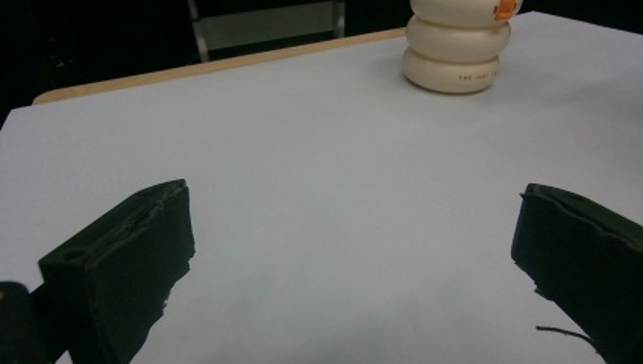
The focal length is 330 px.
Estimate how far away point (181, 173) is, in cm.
24.9
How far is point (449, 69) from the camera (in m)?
0.326
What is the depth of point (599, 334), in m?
0.068
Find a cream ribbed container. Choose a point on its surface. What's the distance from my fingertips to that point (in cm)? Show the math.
Where the fingertips would meet: at (349, 204), depth ≈ 11.4 cm
Cream ribbed container: at (458, 29), depth ≈ 30.6 cm
Forward = object depth - fingertip depth = 30.6 - 11.4 = 19.2 cm
Right of the fingertips ≈ 11.9 cm
Down from the fingertips ≈ -15.0 cm
Total distance = √(forward² + right² + down²) = √(19.2² + 11.9² + (-15.0)²) = 27.1 cm
